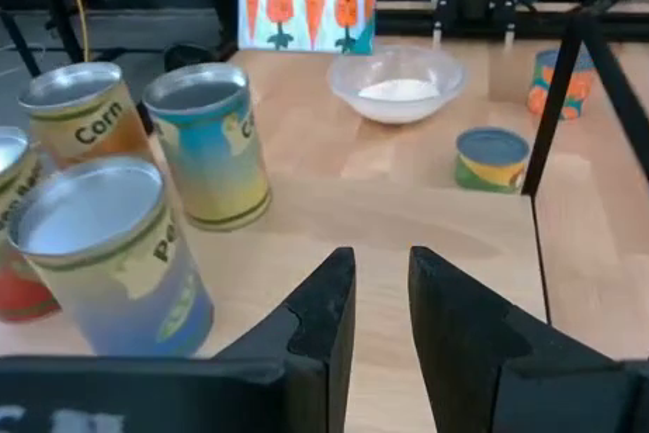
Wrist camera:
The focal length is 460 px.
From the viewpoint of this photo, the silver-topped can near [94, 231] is 19.5cm away.
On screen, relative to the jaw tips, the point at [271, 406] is lower.
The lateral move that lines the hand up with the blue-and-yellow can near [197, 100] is 10.1cm to the left.
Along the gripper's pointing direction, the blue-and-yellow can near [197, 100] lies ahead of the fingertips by 19.6cm.
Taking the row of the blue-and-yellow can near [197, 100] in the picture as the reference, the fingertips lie below it.
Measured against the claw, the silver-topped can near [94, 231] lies left.
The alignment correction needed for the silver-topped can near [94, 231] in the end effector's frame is 11.5cm to the left and 3.0cm down.
